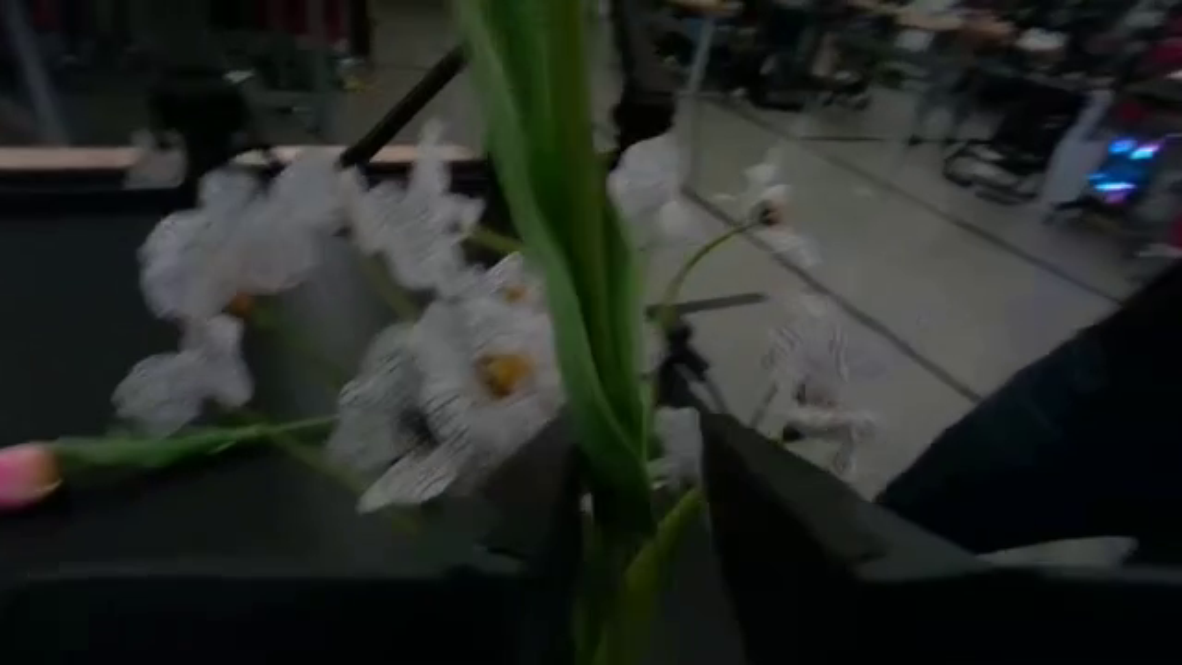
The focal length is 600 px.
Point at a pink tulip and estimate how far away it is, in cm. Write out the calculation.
Position in the image: (30, 479)
Opposite edges: (30, 444), (30, 503)
Size in the image = 503 - 444 = 59 px
Actual size ≈ 3.5 cm
Depth = focal length · actual size / size in the image = 600 · 3.5 / 59 = 35.6 cm
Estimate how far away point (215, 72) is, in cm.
64.7
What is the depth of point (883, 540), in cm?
6.2
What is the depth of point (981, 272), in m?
3.173
